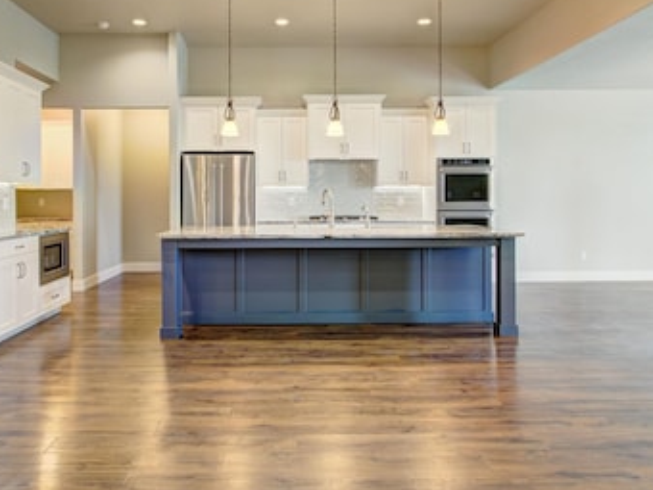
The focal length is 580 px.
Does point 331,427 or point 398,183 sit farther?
point 398,183

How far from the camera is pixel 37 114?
552 cm

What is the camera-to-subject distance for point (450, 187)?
24.3ft

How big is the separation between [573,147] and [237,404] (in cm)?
671

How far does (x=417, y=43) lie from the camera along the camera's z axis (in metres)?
7.57

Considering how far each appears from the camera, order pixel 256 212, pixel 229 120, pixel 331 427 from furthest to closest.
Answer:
pixel 256 212
pixel 229 120
pixel 331 427

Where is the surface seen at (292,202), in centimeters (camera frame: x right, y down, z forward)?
(-46, -57, 762)

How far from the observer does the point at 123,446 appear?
2689mm

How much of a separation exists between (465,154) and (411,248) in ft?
9.24

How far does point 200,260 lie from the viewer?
200 inches

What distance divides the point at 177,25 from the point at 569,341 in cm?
520

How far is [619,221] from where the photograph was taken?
8.39 m

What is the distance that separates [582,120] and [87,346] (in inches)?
279

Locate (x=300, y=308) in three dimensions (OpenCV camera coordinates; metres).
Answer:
(-0.25, 0.55, 5.18)

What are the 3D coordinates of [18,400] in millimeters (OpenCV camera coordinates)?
(-1770, 885, 3262)

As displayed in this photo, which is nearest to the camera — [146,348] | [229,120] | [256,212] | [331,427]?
[331,427]

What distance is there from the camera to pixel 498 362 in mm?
4246

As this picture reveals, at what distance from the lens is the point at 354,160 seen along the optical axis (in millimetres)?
7598

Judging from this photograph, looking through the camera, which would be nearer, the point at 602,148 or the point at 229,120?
the point at 229,120

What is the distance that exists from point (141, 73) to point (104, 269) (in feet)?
9.37

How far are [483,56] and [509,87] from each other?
551mm

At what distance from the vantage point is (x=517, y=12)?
250 inches

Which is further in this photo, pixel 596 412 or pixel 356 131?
pixel 356 131
